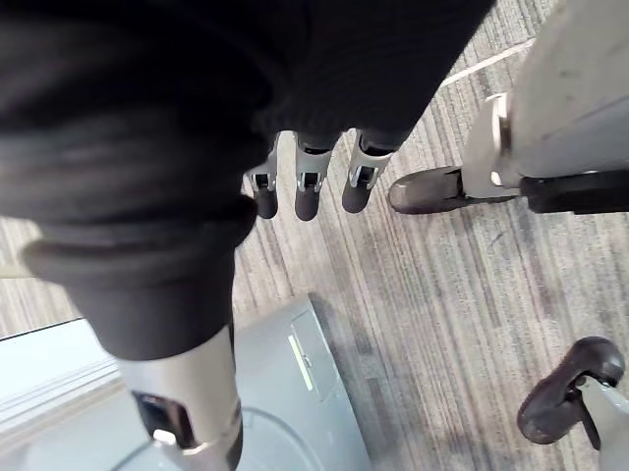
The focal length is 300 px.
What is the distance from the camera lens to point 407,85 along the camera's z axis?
6.9 cm

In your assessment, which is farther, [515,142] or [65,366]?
[65,366]

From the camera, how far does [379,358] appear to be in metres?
0.557

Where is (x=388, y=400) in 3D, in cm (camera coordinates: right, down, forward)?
(15.5, 29.4, 56.0)

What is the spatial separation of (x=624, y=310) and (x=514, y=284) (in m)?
0.142

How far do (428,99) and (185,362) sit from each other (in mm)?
87

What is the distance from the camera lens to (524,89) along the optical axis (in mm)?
176

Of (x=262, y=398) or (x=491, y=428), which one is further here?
(x=491, y=428)

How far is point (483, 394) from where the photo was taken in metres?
0.495

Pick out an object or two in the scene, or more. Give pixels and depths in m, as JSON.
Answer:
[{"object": "pale grey panel", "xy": [294, 402], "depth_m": 0.435}]

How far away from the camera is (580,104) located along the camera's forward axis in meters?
0.127

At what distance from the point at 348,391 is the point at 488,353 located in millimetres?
266

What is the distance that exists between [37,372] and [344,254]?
679 mm

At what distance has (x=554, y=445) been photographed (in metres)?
0.464

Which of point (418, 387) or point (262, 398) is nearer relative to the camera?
point (262, 398)

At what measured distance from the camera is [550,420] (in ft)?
1.471

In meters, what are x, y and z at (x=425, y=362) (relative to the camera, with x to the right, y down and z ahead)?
(0.210, 0.207, 0.525)

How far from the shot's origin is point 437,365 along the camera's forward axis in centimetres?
51.7
